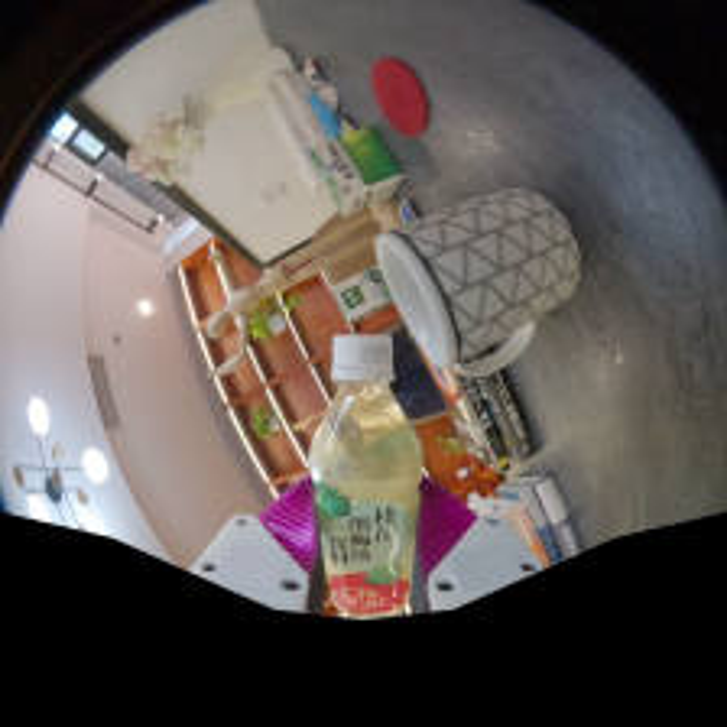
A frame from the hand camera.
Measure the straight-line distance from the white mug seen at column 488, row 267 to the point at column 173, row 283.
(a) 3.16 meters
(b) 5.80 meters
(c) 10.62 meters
(a)
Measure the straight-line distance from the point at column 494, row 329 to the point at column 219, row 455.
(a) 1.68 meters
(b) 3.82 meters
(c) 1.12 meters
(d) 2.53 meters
(d)
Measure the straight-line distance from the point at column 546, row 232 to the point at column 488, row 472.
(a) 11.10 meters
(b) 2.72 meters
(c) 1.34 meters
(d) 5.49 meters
(b)
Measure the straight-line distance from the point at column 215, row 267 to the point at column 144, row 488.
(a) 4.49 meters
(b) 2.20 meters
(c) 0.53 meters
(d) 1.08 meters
(b)
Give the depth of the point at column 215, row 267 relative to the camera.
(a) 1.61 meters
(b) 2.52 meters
(b)
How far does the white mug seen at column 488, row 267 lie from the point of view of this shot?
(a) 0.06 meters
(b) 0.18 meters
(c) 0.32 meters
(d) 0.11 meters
(d)
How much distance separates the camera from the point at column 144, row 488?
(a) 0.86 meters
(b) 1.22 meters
(b)
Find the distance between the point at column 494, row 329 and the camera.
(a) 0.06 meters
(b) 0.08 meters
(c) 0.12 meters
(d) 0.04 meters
(c)
